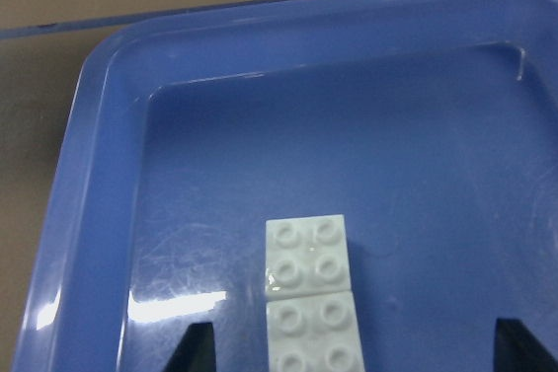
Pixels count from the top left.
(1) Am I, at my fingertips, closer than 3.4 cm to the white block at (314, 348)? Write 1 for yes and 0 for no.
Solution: 1
